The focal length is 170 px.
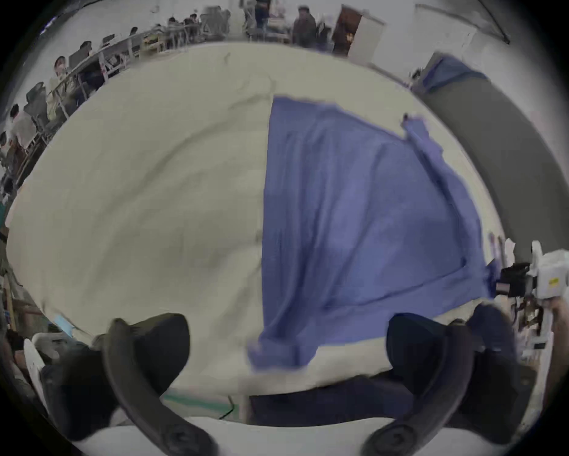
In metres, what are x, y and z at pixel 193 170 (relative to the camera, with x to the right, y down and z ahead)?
(-0.109, -0.069, 0.184)

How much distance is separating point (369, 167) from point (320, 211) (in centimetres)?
13.4

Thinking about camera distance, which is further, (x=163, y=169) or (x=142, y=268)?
(x=163, y=169)

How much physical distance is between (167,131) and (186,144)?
0.06 meters

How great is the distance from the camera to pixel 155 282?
0.13m

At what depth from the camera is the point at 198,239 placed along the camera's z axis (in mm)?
156

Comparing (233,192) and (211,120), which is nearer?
(233,192)

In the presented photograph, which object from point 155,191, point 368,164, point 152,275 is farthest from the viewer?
point 368,164

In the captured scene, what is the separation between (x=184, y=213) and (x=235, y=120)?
0.17m

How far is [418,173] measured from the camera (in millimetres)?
276

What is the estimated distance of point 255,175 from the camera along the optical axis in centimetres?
19.6

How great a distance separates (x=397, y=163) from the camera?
0.27 metres

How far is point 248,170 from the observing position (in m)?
0.20

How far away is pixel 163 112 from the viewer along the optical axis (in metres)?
0.23

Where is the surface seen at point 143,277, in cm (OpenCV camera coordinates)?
(-13.9, 4.9, 13.0)

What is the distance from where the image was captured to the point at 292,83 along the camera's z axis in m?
0.34

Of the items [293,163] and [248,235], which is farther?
[293,163]

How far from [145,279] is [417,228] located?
36.3 centimetres

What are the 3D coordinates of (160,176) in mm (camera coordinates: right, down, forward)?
(-152, -63, 174)

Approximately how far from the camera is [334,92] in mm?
365

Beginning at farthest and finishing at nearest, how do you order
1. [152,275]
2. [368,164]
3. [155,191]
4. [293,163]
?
1. [368,164]
2. [293,163]
3. [155,191]
4. [152,275]

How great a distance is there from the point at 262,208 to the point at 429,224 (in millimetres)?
278

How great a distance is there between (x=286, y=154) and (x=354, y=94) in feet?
1.38
